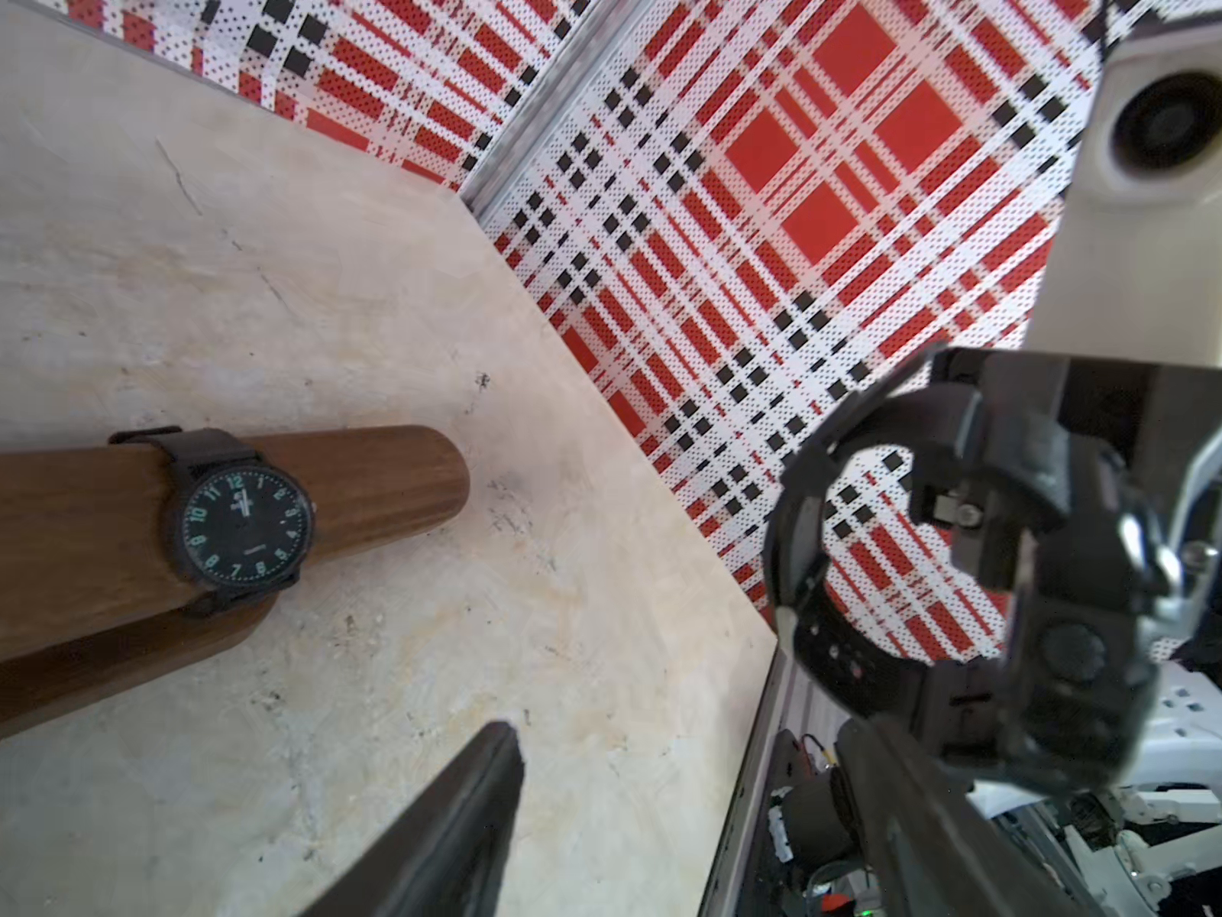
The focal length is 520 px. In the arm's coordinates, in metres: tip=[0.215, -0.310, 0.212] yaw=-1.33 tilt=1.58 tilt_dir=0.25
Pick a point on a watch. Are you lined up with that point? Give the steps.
Watch: pixel (244, 526)
Spot straight below the gripper: below the image
Gap right in the image ≈ -0.098 m
Gap up in the image ≈ 0.079 m
Image right, in the arm's axes = (cos(yaw), sin(yaw)) = (cos(-1.33), sin(-1.33)) = (0.238, -0.971)
Image up, in the arm's axes = (-sin(yaw), cos(yaw)) = (0.971, 0.238)
Move = gap right × image right + gap up × image up = -0.098 × (0.238, -0.971) + 0.079 × (0.971, 0.238) = (0.053, 0.114) m
New position = tip + move = (0.215, -0.310) + (0.053, 0.114) = (0.268, -0.196) m
Length of the move = √(0.053² + 0.114²) = 0.126 m
Lined up (within 0.02 m)? 0.126 ≥ 0.02, so no
